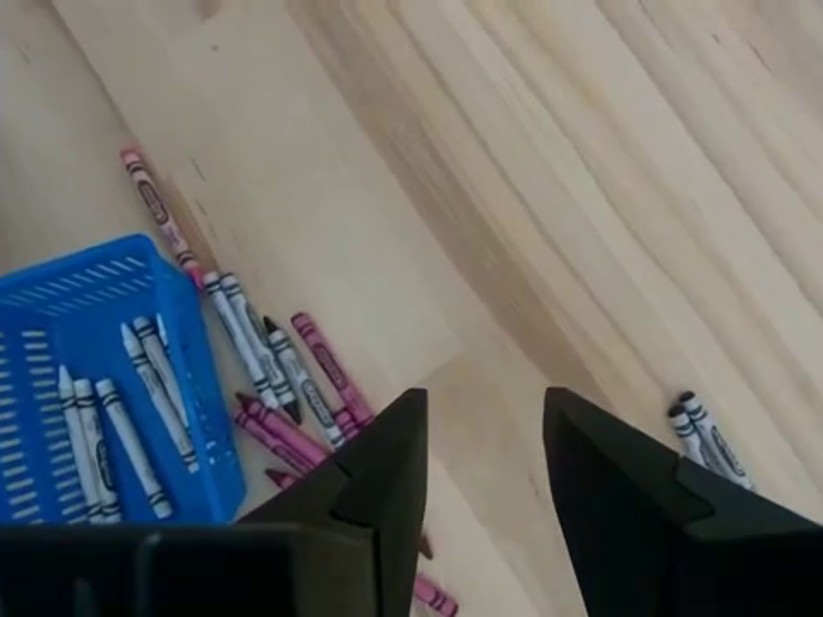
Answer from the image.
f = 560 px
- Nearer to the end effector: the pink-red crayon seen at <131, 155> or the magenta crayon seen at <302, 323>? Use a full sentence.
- Of the magenta crayon seen at <302, 323> and the pink-red crayon seen at <131, 155>, the one with less distance to the fingertips is the magenta crayon.
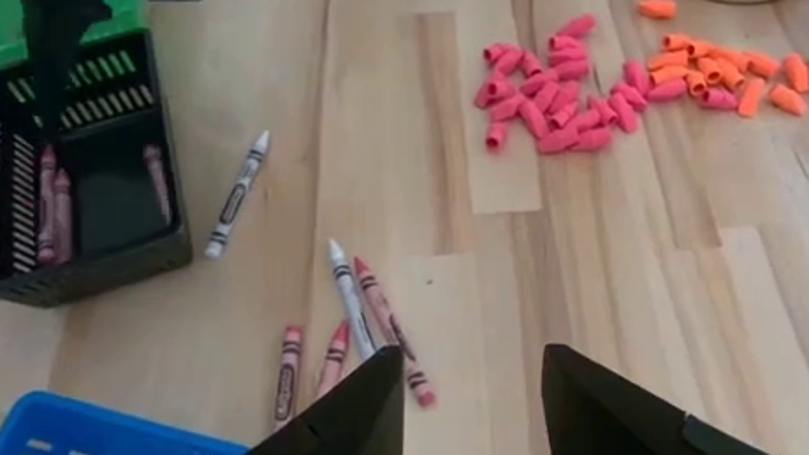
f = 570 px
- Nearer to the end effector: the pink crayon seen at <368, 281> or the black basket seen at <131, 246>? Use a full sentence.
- Of the black basket seen at <131, 246> and the pink crayon seen at <368, 281>, the one with less distance to the fingertips is the pink crayon.
